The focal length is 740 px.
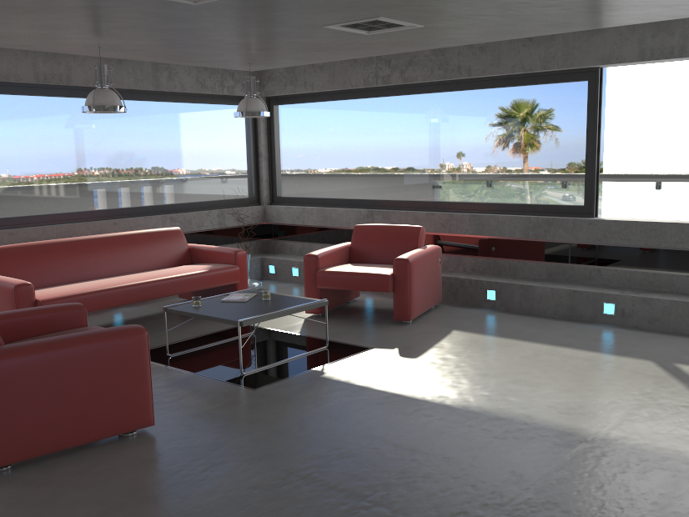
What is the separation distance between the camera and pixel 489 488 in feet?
12.1

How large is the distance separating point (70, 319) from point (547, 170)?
16.7 ft

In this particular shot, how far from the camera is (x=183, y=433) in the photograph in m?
4.53

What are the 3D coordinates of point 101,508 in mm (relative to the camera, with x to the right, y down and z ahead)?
(-1182, 1214, 3574)

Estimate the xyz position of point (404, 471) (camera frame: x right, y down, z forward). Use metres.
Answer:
(0.32, 1.13, 3.90)

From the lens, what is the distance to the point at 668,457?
3992 mm

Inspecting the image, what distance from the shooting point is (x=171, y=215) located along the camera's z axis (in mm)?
9246

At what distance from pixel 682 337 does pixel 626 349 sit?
73cm

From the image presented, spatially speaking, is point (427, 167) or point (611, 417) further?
point (427, 167)

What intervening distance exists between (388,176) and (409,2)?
441 centimetres

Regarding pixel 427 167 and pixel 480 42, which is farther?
pixel 427 167

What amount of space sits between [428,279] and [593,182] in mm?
1942

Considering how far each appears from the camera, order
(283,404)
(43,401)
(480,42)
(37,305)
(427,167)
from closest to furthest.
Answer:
(43,401), (283,404), (37,305), (480,42), (427,167)

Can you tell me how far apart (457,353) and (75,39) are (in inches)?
161

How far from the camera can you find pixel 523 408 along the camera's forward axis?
4.82 m

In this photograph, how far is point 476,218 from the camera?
8.29m

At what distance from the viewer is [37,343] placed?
4.11m

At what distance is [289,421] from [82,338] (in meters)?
1.36

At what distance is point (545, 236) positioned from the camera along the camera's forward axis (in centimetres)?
779

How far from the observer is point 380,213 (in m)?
9.15

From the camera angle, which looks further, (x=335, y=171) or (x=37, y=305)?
(x=335, y=171)

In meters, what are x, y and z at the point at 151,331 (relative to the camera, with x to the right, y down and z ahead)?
(-1.88, 0.71, 7.21)

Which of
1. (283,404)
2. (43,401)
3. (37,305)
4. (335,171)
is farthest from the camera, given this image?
(335,171)
